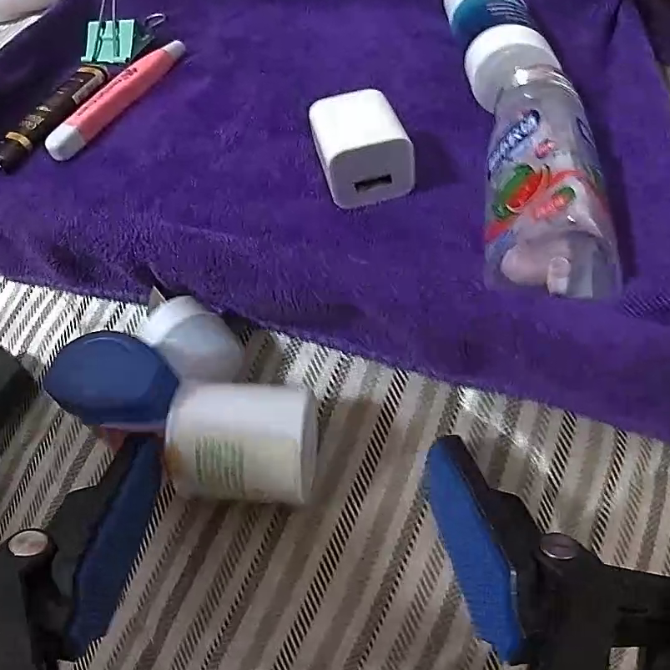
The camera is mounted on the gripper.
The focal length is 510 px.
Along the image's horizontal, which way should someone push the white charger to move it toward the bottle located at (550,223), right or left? right
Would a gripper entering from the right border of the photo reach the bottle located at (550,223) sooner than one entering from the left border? yes
